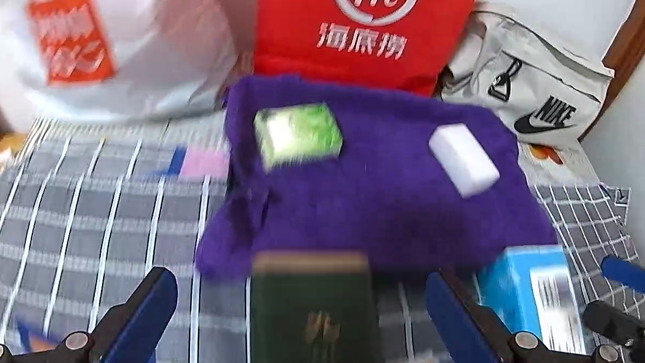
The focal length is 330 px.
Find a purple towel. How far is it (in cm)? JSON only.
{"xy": [389, 204], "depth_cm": 31.2}
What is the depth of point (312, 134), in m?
0.311
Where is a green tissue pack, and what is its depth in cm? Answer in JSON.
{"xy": [300, 134], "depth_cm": 30.8}
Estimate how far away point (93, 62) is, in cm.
22.6
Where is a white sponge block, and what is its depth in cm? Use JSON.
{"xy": [463, 159], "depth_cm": 33.4}
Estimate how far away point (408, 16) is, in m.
0.303
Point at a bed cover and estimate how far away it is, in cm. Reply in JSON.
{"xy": [91, 210], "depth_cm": 25.6}
